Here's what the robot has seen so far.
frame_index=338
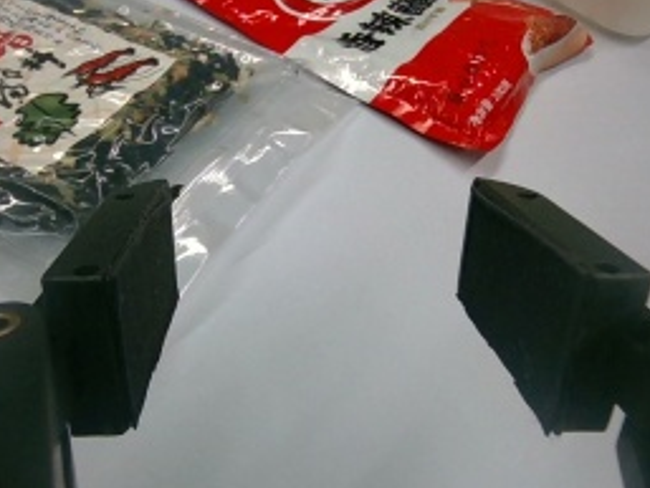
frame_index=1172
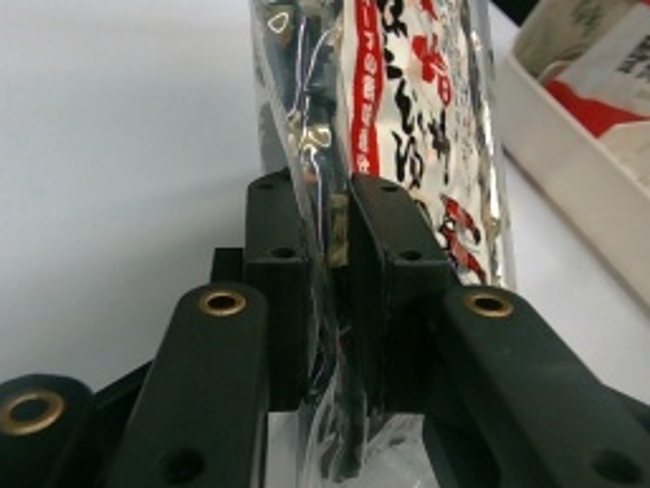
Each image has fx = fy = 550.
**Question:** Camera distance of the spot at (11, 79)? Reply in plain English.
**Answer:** 22.6 cm.

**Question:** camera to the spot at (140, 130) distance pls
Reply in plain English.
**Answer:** Somewhere near 24.4 cm.

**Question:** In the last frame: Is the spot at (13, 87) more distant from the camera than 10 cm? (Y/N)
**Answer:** Y

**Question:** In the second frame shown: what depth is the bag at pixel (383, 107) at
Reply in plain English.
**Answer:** I'd say 12.4 cm.

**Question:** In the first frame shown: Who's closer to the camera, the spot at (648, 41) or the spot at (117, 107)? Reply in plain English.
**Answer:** The spot at (117, 107) is the nearer one.

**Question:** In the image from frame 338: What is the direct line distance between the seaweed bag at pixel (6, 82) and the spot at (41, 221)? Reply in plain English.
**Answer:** I'd say 8.6 cm.

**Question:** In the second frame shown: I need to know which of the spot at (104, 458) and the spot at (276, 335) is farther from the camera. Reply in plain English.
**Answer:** The spot at (276, 335) is more distant.

